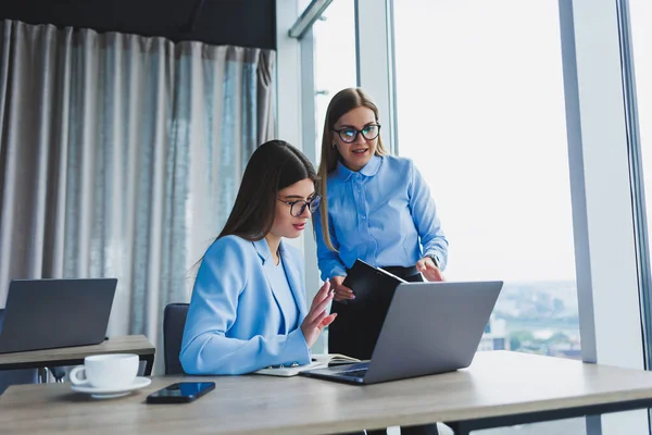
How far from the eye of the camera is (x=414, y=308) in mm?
1079

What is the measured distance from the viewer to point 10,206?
3.62 metres

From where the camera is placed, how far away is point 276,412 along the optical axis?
0.90m

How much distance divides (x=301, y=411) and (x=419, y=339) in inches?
12.5

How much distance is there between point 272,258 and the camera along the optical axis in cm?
155

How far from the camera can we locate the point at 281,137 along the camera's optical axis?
13.9 ft

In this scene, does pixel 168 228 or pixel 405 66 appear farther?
pixel 168 228

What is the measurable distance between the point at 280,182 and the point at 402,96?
5.14ft

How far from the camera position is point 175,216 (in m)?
3.98

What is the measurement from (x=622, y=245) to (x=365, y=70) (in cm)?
170

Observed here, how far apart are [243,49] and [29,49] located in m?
1.36

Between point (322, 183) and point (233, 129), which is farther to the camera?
point (233, 129)

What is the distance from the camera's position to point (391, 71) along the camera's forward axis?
9.84ft

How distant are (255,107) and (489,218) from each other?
2488 millimetres

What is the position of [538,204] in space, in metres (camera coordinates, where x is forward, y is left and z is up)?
(1.84, -0.64, 0.04)

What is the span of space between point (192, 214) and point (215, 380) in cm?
288

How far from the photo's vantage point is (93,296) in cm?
220

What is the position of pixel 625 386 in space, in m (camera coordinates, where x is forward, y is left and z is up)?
(1.03, -0.51, -0.29)

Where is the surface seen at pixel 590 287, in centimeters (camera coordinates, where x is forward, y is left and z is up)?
(151, -66, -17)

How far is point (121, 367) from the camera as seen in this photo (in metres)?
1.05

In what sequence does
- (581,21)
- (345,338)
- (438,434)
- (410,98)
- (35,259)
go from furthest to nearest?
(35,259)
(410,98)
(345,338)
(581,21)
(438,434)

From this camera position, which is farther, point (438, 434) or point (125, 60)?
point (125, 60)

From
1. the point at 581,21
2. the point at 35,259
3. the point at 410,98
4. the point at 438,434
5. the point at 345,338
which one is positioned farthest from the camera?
the point at 35,259
